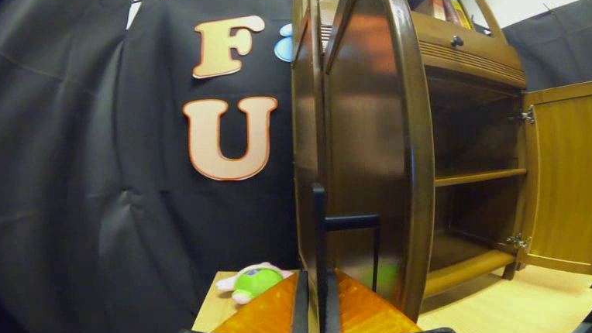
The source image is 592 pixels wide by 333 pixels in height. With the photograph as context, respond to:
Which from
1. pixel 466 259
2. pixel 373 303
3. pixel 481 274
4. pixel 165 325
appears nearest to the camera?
pixel 373 303

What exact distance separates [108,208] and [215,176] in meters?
0.397

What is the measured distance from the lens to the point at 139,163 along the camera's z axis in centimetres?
76.2

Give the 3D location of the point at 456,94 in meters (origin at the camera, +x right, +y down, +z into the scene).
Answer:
(0.401, -0.203, 0.503)

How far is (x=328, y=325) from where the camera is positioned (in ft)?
0.255

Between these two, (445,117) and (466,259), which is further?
(445,117)

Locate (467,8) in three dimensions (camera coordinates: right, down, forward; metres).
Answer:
(0.637, -0.681, 0.577)

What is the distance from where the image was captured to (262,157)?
824 millimetres

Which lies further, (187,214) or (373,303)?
(187,214)

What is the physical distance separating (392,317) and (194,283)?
3.333ft

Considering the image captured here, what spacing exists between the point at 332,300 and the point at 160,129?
0.928 meters

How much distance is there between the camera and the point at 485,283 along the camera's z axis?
0.505m

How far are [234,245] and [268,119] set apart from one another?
52.9 centimetres

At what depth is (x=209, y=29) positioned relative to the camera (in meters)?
0.790

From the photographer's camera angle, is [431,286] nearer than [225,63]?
Yes

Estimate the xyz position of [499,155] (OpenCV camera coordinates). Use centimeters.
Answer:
(57.5, -3.1, 53.1)

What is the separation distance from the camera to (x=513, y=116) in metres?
0.461

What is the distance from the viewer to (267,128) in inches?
32.38

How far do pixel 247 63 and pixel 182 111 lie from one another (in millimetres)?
304

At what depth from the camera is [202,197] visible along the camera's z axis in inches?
33.08

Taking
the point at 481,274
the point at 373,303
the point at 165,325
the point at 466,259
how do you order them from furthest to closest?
the point at 165,325 > the point at 466,259 > the point at 481,274 > the point at 373,303

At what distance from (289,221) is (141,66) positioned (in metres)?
0.894

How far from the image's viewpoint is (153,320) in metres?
0.635
